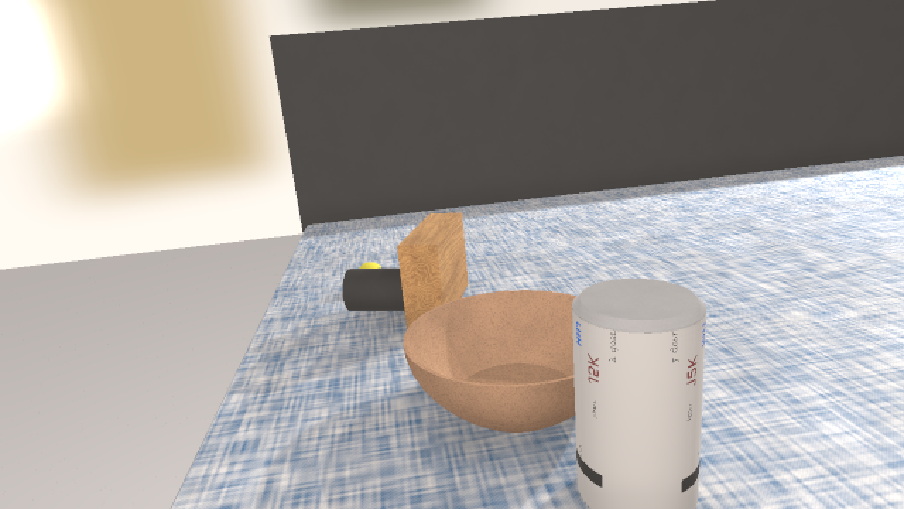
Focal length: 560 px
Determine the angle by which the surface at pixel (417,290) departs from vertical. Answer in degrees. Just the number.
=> 0
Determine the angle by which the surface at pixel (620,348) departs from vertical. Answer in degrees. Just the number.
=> 0
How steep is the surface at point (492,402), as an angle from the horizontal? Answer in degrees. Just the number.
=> 75
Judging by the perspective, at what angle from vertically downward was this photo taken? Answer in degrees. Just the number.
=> 73
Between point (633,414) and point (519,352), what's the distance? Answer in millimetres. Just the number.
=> 209
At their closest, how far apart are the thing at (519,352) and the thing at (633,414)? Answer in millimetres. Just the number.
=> 9
